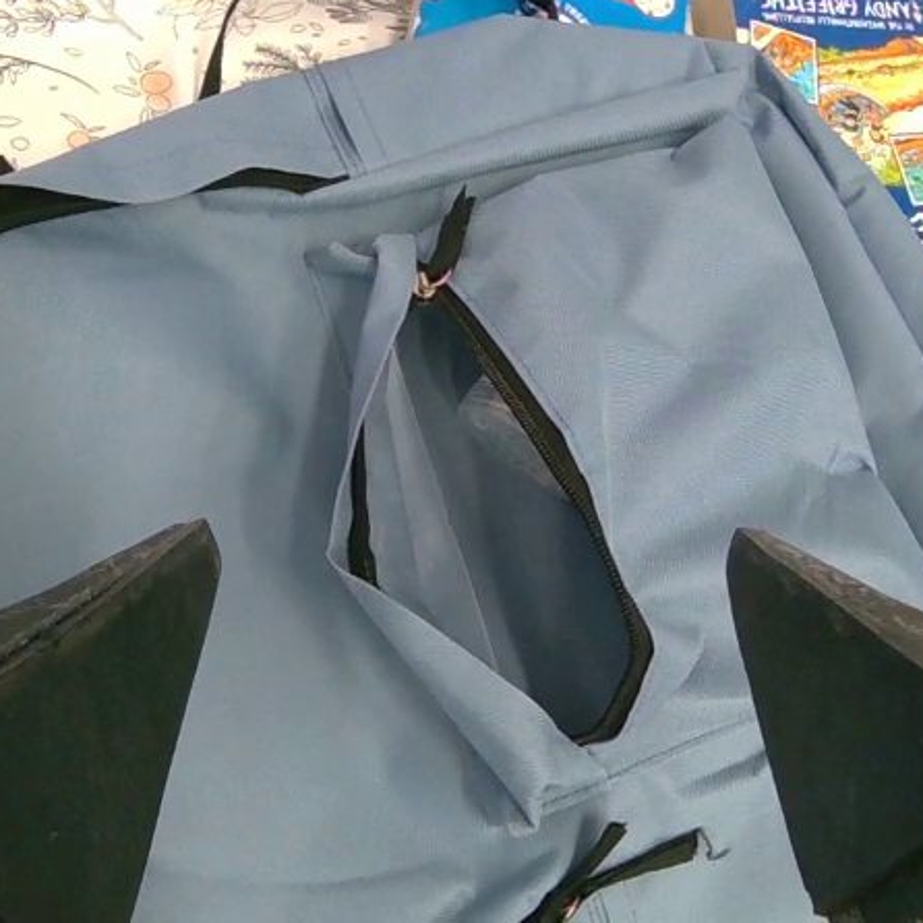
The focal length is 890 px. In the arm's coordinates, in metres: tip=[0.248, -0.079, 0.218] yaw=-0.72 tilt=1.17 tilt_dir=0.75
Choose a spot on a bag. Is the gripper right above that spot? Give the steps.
Bag: pixel (481, 313)
Spot straight below the gripper: (342, 626)
Error right in the picture ≈ 0.036 m
Error up in the picture ≈ 0.099 m
Picture right, in the arm's axes = (cos(yaw), sin(yaw)) = (cos(-0.72), sin(-0.72)) = (0.752, -0.659)
Picture up, in the arm's axes = (-sin(yaw), cos(yaw)) = (0.659, 0.752)
Move = error right × picture right + error up × picture up = 0.036 × (0.752, -0.659) + 0.099 × (0.659, 0.752) = (0.092, 0.051) m
New position = tip + move = (0.248, -0.079) + (0.092, 0.051) = (0.340, -0.028) m
Length of the move = √(0.092² + 0.051²) = 0.105 m
Lined up (within 0.02 m)? 0.105 ≥ 0.02, so no
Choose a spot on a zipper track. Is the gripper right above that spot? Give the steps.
Zipper track: pixel (541, 431)
Spot straight below the gripper: (342, 626)
Error right in the picture ≈ 0.049 m
Error up in the picture ≈ 0.053 m
Picture right, in the arm's axes = (cos(yaw), sin(yaw)) = (cos(-0.72), sin(-0.72)) = (0.752, -0.659)
Picture up, in the arm's axes = (-sin(yaw), cos(yaw)) = (0.659, 0.752)
Move = error right × picture right + error up × picture up = 0.049 × (0.752, -0.659) + 0.053 × (0.659, 0.752) = (0.072, 0.008) m
New position = tip + move = (0.248, -0.079) + (0.072, 0.008) = (0.320, -0.071) m
Length of the move = √(0.072² + 0.008²) = 0.072 m
Lined up (within 0.02 m)? 0.072 ≥ 0.02, so no
